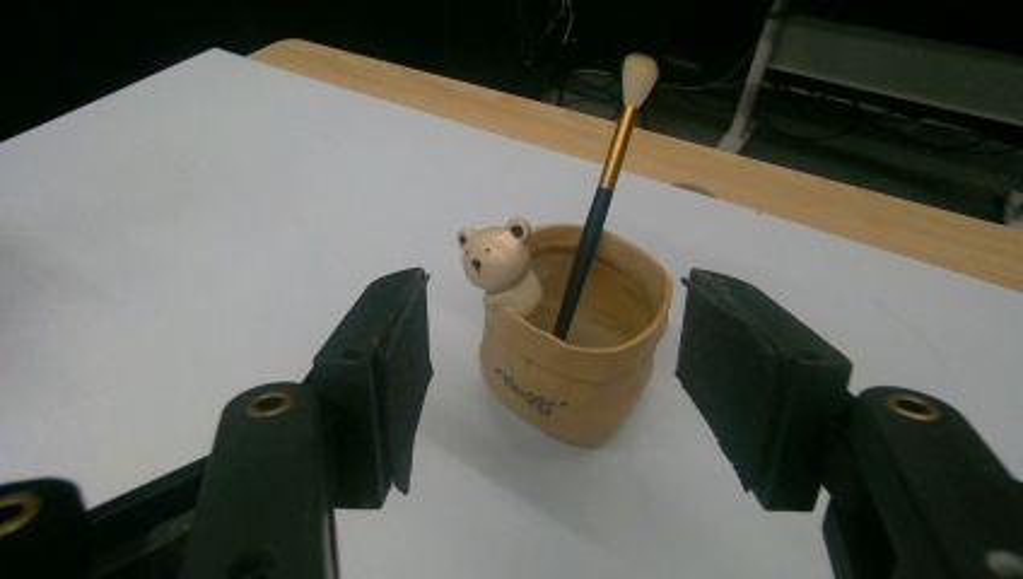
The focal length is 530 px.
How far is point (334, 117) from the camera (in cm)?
47.0
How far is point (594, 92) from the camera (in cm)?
180.2
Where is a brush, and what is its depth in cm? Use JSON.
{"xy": [640, 66], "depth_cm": 21.0}
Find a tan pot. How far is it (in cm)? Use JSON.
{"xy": [570, 382], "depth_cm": 20.8}
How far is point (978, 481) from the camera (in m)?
0.06
